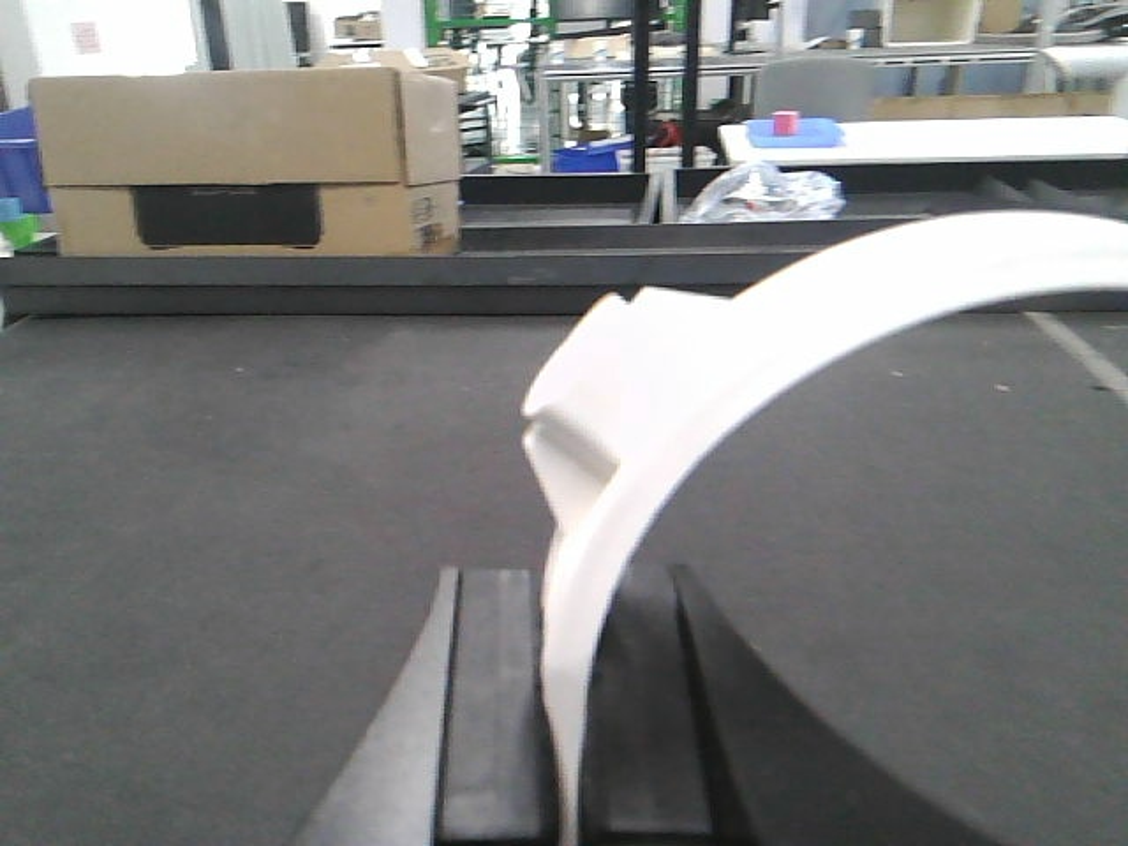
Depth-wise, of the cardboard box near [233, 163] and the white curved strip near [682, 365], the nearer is the white curved strip.
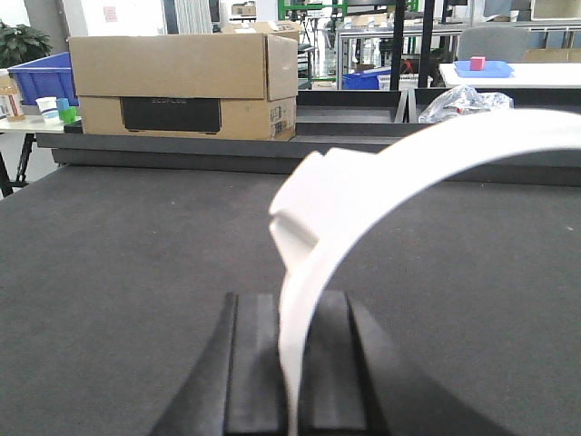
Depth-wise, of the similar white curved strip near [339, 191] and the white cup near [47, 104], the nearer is the similar white curved strip.
